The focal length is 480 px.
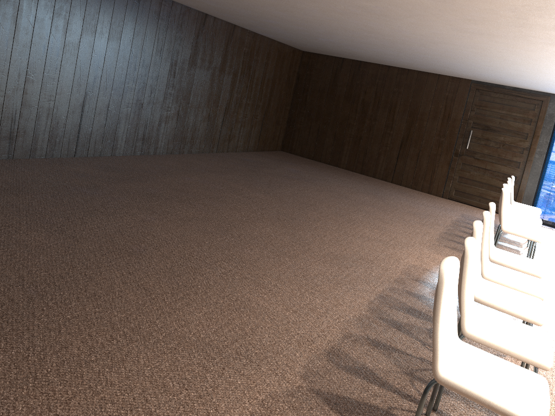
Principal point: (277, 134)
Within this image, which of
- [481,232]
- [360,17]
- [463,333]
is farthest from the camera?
[360,17]

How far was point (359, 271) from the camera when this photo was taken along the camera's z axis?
4434 mm

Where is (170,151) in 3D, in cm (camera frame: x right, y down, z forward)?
(-182, 29, 811)

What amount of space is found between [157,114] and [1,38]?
273 centimetres

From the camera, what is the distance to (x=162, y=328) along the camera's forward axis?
2777 millimetres

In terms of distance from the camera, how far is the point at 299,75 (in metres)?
11.3

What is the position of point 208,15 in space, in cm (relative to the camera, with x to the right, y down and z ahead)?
(-118, -204, 810)

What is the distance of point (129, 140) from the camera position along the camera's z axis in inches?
285

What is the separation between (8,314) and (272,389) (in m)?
1.48

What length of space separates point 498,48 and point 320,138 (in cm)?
599

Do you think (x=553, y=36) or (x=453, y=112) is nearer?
(x=553, y=36)

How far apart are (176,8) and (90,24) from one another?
161cm

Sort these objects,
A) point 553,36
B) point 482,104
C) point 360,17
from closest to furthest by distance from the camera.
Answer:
point 553,36
point 360,17
point 482,104

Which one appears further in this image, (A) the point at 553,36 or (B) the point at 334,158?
(B) the point at 334,158

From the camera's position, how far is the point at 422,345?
10.7ft

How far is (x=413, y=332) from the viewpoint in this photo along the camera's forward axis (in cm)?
342

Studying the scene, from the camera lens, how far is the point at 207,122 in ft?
28.9

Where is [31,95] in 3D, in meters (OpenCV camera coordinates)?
(-2.95, -0.48, 5.71)

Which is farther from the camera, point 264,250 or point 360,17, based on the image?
point 360,17

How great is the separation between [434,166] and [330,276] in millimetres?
6327

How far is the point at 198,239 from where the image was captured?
4.36m

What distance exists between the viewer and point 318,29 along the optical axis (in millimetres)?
7023

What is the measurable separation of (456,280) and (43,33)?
5.30 m
